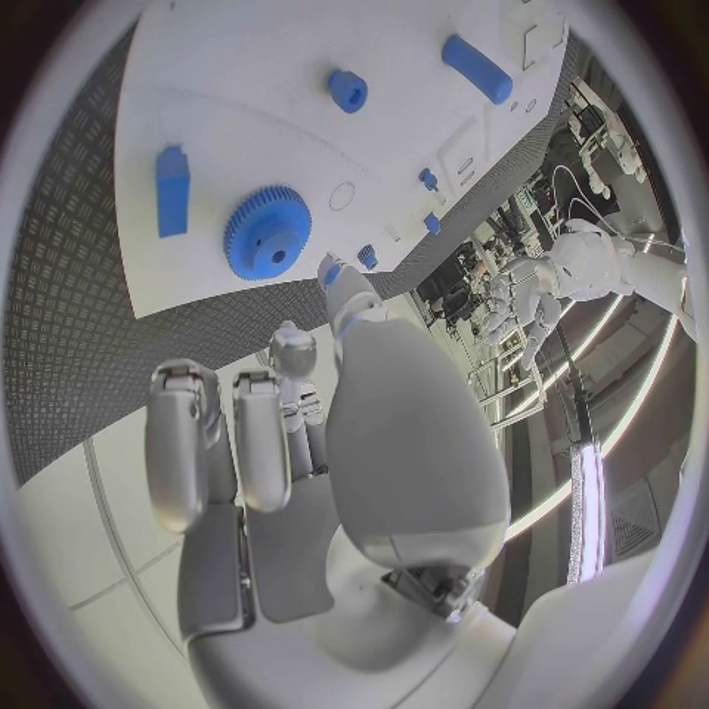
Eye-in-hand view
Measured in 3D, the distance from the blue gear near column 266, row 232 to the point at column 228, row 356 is 17.2 cm.
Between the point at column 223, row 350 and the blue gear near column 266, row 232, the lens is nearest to the blue gear near column 266, row 232.
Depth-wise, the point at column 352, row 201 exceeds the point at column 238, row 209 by 5.9 cm.
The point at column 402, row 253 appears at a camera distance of 33.3 cm.
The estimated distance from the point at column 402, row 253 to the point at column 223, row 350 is 30.9 cm.
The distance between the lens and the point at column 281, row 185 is 10.2 cm.
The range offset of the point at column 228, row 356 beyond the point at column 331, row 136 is 13.8 cm.
